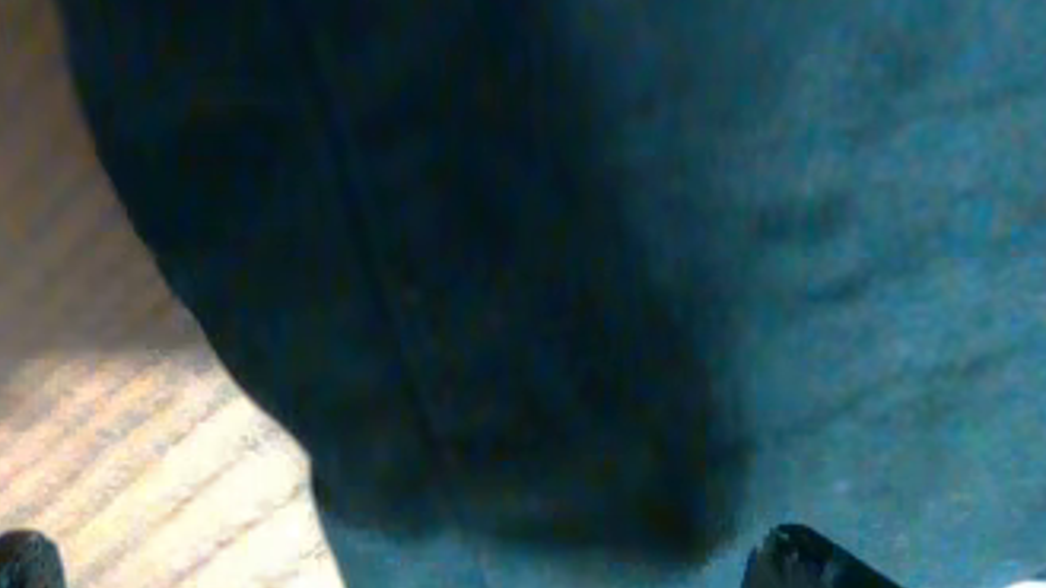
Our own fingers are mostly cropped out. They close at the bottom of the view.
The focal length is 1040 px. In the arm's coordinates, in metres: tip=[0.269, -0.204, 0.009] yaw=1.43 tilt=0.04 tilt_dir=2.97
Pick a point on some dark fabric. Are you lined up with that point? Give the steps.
Dark fabric: at (742, 30)
Going straight down, the gripper lands at: (403, 474)
Offset right in the image ≈ 0.029 m
Offset up in the image ≈ 0.049 m
Image right, in the arm's axes = (cos(yaw), sin(yaw)) = (cos(1.43), sin(1.43)) = (0.140, 0.990)
Image up, in the arm's axes = (-sin(yaw), cos(yaw)) = (-0.990, 0.140)
Move = offset right · image right + offset up · image up = 0.029 · (0.140, 0.990) + 0.049 · (-0.990, 0.140) = (-0.044, 0.036) m
Goal = tip + move = (0.269, -0.204) + (-0.044, 0.036) = (0.225, -0.168) m
Distance to move = √((-0.044)² + 0.036²) = 0.057 m
Lined up (within 0.02 m)? 0.057 ≥ 0.02, so no
